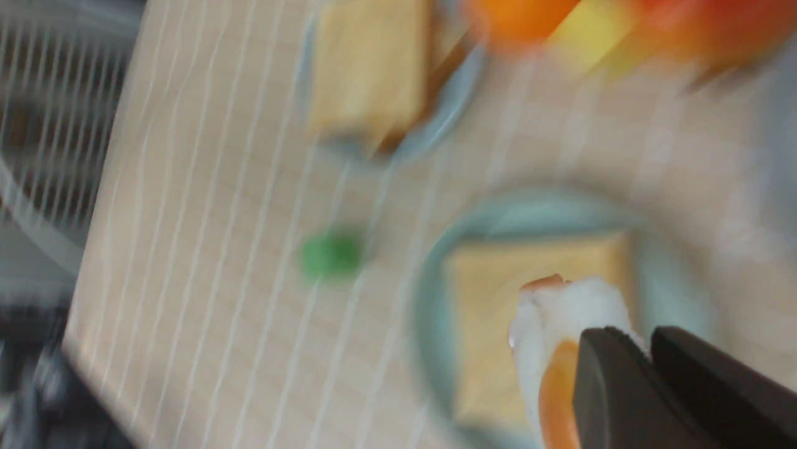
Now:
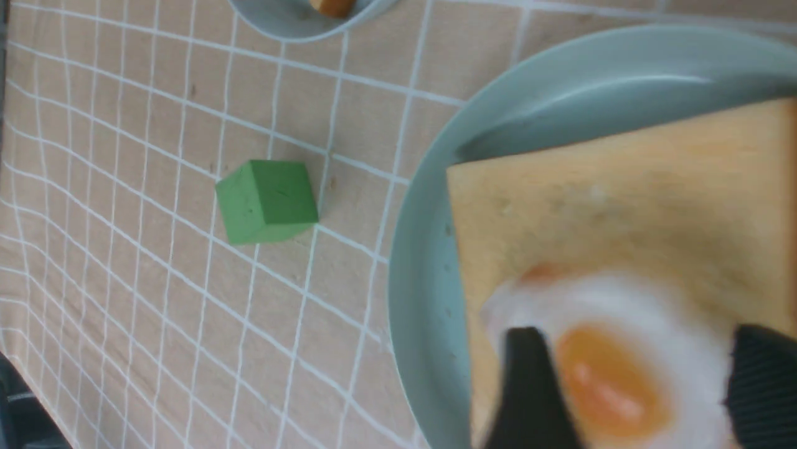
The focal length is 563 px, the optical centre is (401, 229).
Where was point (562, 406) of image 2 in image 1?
on the gripper
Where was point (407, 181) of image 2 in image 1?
[421, 265]
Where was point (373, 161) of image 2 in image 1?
[400, 249]
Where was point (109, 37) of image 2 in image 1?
[215, 131]
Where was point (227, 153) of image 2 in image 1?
[298, 228]
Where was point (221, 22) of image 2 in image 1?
[306, 141]
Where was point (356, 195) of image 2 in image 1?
[387, 269]
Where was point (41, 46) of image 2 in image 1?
[152, 125]
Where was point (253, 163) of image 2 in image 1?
[322, 241]
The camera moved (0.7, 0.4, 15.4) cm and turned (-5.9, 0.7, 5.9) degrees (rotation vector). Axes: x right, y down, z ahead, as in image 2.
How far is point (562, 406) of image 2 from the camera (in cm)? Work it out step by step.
Match in image 1: it moves with the camera, so can't triangulate
Depth ≈ 9.1 cm
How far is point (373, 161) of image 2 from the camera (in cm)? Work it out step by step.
Match in image 1: (400, 249)
Lens distortion: small
Corrected for the turn = (400, 249) rotated by (5.9, -0.7, -5.9) degrees = (392, 191)
Parallax in y = 191 - 161 = 30 px
Pixels from centre = 191 - 229 = -38 px
Depth = (focal length * move down - pixels from centre * move ahead) / parallax = (563 * 0.4 - (-38) * 15.4) / 30 = (225.2 - (-585.2)) / 30 = 810.4 / 30 = 27.0 cm
